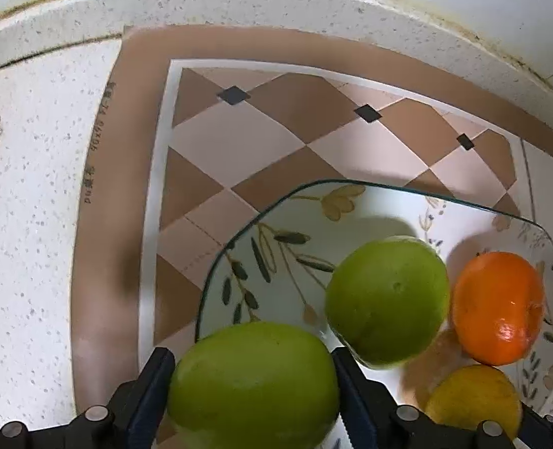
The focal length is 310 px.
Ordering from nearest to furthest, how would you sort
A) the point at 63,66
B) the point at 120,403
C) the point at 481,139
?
the point at 120,403, the point at 63,66, the point at 481,139

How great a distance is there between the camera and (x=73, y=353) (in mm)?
131

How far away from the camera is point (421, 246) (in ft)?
0.384

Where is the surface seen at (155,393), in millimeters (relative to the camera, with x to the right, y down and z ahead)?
(-35, 48, 74)

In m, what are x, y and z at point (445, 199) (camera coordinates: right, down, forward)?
(0.091, -0.016, 0.148)

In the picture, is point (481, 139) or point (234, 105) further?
point (481, 139)

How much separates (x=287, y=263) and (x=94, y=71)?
0.177m

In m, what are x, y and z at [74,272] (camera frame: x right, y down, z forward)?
(-0.109, 0.023, 0.140)

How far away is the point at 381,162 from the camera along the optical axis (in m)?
0.176

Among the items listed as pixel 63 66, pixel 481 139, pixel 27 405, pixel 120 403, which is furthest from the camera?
pixel 481 139

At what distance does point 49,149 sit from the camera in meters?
0.150

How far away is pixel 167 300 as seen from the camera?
0.477 ft

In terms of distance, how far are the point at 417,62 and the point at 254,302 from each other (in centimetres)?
21.0

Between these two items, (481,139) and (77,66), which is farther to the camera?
(481,139)

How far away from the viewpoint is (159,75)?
16.6cm

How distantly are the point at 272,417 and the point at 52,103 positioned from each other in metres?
0.218

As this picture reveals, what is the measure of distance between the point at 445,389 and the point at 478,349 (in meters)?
0.027

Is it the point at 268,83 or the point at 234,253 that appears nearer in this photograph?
the point at 234,253

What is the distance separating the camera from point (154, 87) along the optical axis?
0.165 meters

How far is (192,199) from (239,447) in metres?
0.120

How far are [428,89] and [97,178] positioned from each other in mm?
229

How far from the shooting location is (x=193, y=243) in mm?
152

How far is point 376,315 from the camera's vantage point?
0.106 m
